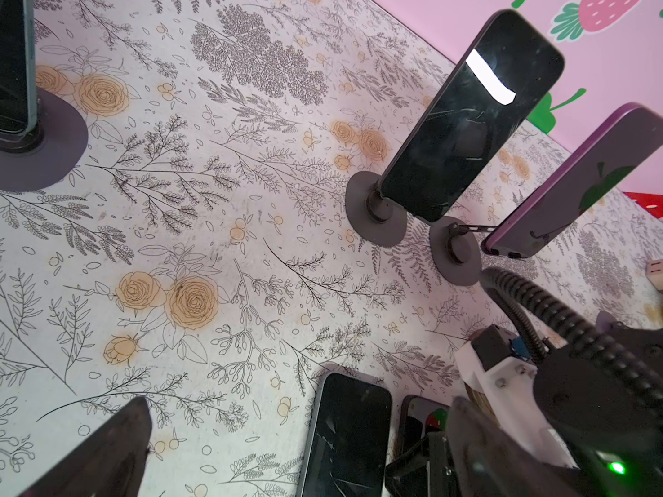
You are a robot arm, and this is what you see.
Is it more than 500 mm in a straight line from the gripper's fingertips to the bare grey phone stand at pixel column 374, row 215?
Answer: no
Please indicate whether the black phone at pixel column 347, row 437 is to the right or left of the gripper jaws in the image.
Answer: right
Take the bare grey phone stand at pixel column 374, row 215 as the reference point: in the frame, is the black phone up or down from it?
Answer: down
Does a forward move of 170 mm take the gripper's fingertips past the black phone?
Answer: yes
